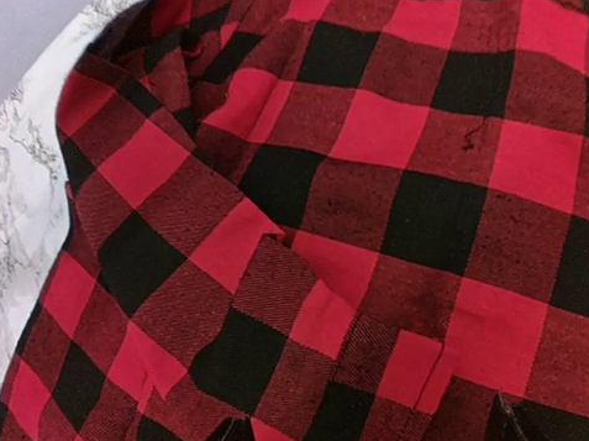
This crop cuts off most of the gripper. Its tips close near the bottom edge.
To reach the cloth @ (414, 195), the hand has to go right.
In the end effector frame, the vertical misalignment between the approach axis and the cloth @ (414, 195) is 1.7 cm up.
The cloth @ (414, 195) sits 18.7 cm from the camera.
